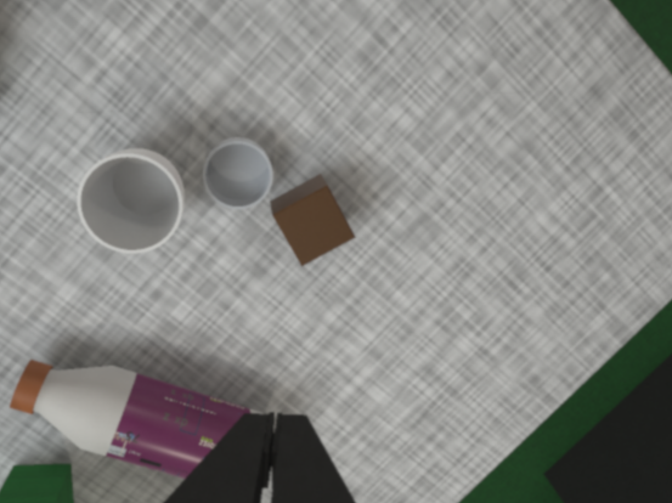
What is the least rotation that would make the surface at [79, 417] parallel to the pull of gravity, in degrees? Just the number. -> 65
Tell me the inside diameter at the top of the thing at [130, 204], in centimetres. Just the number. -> 5
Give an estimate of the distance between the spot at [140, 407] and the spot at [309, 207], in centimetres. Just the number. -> 16
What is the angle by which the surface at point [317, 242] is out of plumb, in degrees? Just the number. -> 90
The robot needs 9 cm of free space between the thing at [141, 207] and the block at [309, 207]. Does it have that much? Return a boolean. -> False
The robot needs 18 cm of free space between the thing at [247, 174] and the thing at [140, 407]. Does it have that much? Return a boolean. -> False
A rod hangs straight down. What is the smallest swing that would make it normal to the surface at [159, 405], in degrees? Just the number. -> 58
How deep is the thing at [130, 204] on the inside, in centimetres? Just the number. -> 5
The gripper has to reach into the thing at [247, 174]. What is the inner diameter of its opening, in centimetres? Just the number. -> 4
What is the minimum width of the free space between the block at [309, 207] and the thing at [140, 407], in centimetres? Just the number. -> 11
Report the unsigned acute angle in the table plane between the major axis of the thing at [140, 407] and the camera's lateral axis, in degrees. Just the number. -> 24
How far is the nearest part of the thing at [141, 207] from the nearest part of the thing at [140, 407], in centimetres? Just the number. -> 9
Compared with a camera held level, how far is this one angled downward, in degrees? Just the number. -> 70
